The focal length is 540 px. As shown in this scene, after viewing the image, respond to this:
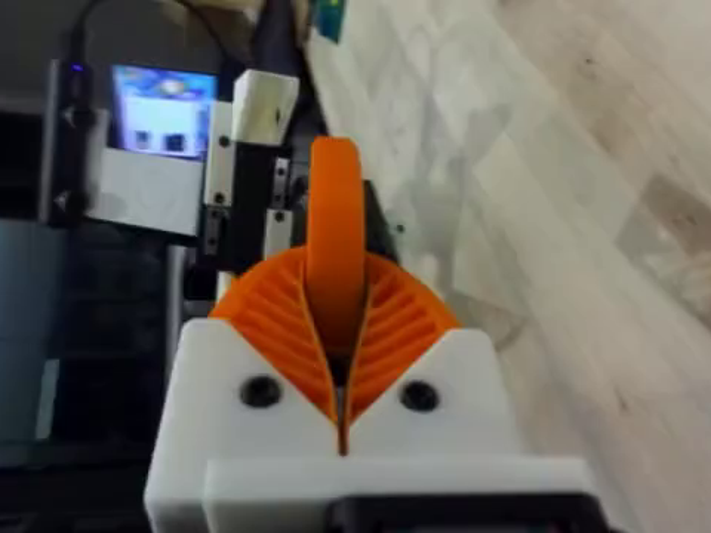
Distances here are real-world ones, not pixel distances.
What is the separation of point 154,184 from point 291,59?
727 mm

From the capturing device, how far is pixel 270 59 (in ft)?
3.931

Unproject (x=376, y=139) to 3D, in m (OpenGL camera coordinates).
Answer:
(0.024, 0.144, -0.614)

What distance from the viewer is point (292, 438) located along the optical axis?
0.131 metres

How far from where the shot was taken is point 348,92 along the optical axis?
0.716m

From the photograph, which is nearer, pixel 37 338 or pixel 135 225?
pixel 135 225

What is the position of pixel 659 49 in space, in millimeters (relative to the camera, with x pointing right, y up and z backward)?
(150, 108, -273)

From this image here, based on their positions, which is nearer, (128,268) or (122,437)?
(122,437)

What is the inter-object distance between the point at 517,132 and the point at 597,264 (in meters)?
0.117

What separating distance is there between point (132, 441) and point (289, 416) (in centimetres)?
264.9

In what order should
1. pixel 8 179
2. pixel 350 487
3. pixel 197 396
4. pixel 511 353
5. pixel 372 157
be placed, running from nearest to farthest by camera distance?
pixel 350 487 → pixel 197 396 → pixel 511 353 → pixel 372 157 → pixel 8 179

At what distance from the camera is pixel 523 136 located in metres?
0.369

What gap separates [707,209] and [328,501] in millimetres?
224

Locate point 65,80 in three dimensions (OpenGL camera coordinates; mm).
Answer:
(-208, 134, -378)

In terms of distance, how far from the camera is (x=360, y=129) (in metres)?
0.668

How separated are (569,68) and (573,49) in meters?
0.011

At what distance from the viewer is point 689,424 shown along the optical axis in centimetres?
24.9

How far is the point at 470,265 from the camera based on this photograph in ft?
1.395

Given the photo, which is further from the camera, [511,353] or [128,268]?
[128,268]

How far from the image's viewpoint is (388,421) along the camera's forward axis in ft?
0.453

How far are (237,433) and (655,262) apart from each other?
0.743ft

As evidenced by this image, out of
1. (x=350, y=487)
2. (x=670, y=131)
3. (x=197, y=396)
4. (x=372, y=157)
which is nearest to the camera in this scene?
(x=350, y=487)

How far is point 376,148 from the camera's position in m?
0.613
